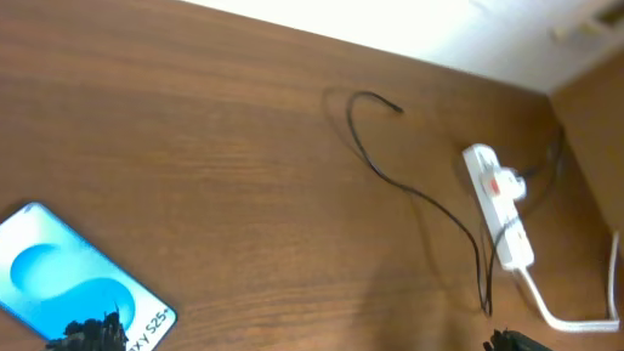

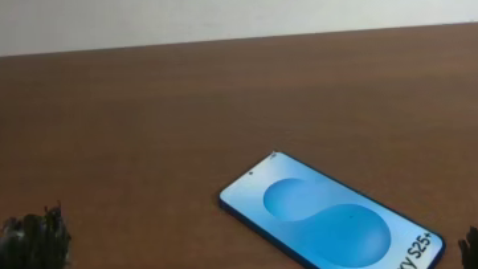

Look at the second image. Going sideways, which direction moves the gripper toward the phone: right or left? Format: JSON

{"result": "right"}

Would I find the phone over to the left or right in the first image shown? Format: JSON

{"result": "left"}

